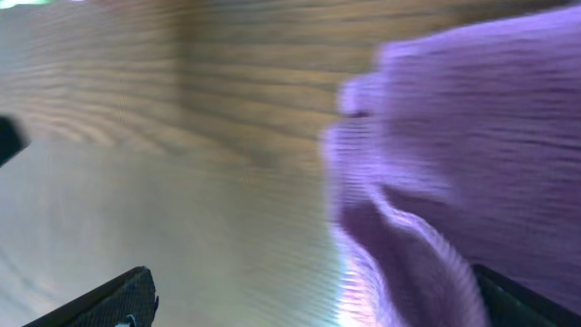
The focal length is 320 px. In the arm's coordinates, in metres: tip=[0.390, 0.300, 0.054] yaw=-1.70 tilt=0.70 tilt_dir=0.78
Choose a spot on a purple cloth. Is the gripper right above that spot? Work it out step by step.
Purple cloth: at (473, 143)
Spot straight below the gripper: (379, 246)
Error right in the image ≈ 0.039 m
Error up in the image ≈ 0.046 m
Image right, in the arm's axes = (cos(yaw), sin(yaw)) = (cos(-1.70), sin(-1.70)) = (-0.129, -0.992)
Image up, in the arm's axes = (-sin(yaw), cos(yaw)) = (0.992, -0.129)
Move = error right · image right + error up · image up = 0.039 · (-0.129, -0.992) + 0.046 · (0.992, -0.129) = (0.041, -0.045) m
Target = tip + move = (0.390, 0.300) + (0.041, -0.045) = (0.431, 0.255) m
Length of the move = √(0.041² + (-0.045)²) = 0.061 m
Lined up (within 0.02 m)? 0.061 ≥ 0.02, so no
